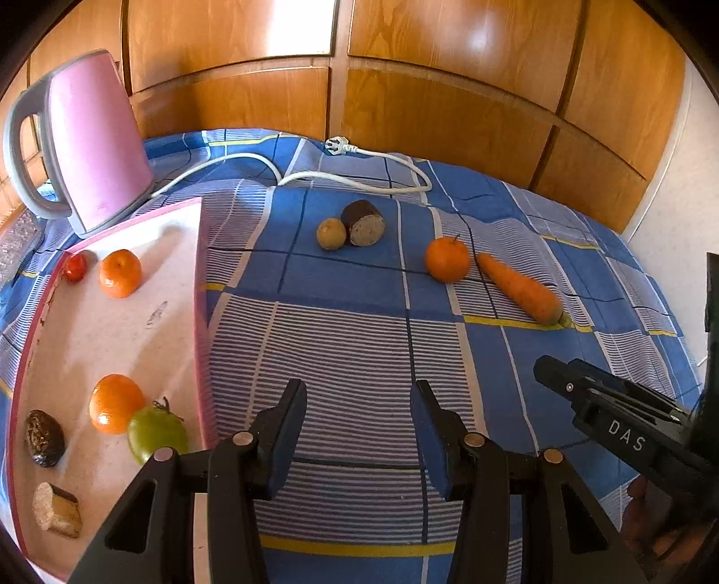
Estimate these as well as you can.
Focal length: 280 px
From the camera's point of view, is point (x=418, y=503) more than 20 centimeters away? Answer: No.
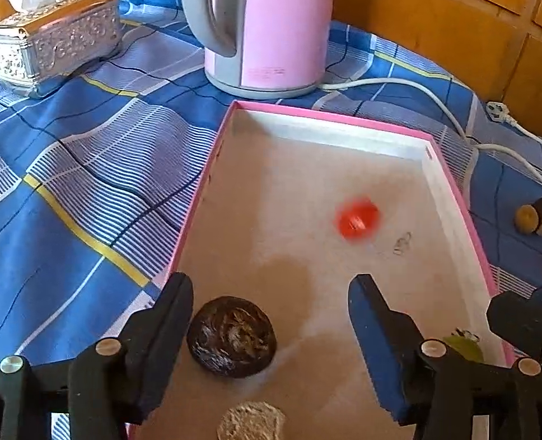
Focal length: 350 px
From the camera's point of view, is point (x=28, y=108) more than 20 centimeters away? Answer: Yes.
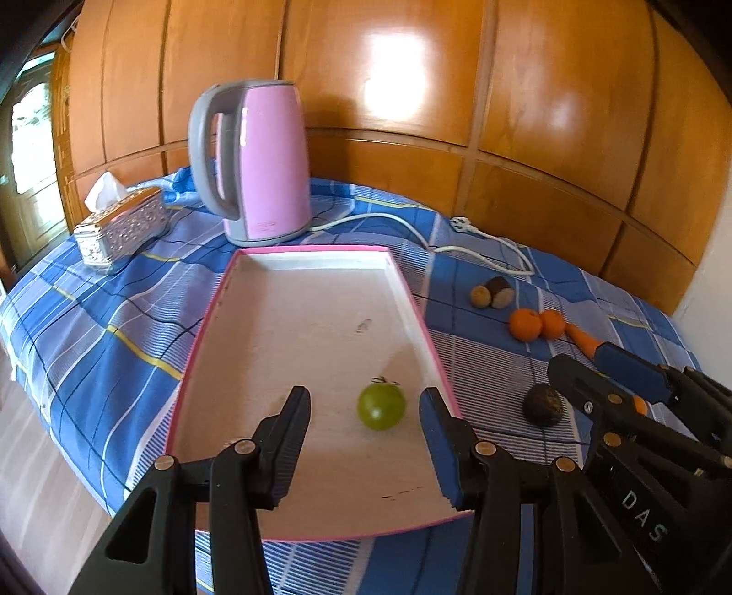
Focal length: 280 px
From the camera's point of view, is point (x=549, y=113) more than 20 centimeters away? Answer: Yes.
